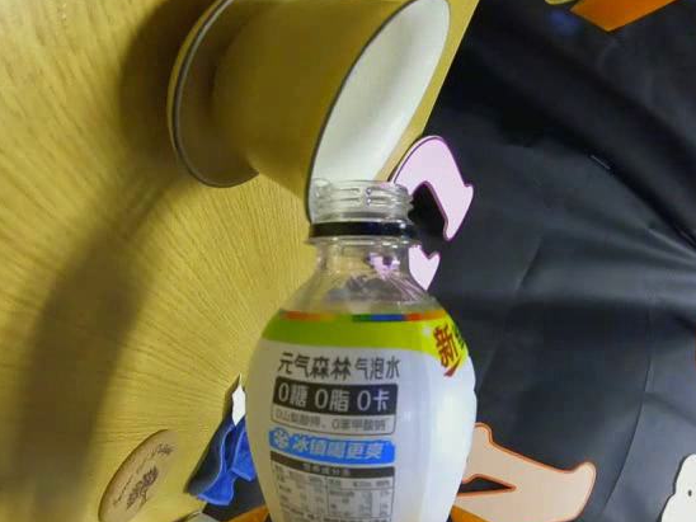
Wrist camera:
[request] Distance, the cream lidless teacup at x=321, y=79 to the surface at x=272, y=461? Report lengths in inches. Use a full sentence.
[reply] Measured in 3D, the distance from the cream lidless teacup at x=321, y=79 to the surface at x=272, y=461 is 3.7 in.
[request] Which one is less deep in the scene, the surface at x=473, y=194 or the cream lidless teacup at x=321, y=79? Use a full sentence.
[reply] Comparing the surface at x=473, y=194 with the cream lidless teacup at x=321, y=79, the nearer to the camera is the cream lidless teacup at x=321, y=79.
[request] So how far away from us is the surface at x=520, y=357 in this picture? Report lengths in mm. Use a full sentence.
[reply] The z-distance from the camera to the surface at x=520, y=357 is 687 mm.
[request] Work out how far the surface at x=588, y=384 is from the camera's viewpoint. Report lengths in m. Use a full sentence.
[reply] From the lens, the surface at x=588, y=384 is about 0.668 m away.
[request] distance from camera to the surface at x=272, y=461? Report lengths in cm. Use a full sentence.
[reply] Looking through the camera, the surface at x=272, y=461 is about 8.2 cm away.
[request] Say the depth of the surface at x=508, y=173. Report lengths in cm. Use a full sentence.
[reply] The z-distance from the camera to the surface at x=508, y=173 is 79.6 cm.
